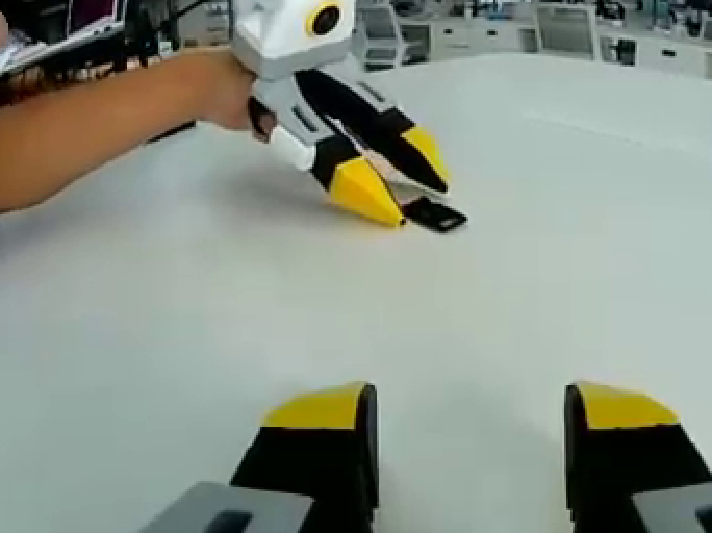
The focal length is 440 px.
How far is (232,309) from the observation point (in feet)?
0.739

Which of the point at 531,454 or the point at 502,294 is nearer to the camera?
the point at 531,454

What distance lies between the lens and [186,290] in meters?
0.246

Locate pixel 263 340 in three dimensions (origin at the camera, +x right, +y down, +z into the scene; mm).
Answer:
(-44, 35, 202)

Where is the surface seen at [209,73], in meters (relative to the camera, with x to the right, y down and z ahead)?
(-0.121, -0.139, 0.303)

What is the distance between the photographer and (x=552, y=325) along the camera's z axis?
0.581ft

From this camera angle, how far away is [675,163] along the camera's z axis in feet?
0.971

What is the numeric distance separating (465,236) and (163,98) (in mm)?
253

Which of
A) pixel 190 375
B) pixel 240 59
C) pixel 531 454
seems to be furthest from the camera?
pixel 240 59

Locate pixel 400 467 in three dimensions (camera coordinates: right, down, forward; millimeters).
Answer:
(11, 68, 137)

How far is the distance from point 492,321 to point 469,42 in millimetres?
3220

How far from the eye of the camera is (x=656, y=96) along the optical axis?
1.647ft

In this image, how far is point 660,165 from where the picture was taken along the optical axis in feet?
0.966

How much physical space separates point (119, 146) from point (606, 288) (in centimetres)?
36.1

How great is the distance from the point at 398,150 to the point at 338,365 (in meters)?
0.169

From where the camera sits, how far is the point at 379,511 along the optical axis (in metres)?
0.124

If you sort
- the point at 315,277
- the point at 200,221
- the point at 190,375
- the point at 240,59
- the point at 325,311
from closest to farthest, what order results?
the point at 190,375, the point at 325,311, the point at 315,277, the point at 240,59, the point at 200,221

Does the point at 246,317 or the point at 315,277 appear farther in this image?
the point at 315,277

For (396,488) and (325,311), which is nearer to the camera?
(396,488)

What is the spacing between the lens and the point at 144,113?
309 millimetres

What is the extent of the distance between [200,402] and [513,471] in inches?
4.87

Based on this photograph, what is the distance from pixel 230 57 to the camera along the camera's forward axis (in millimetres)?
302

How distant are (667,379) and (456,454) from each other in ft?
0.285
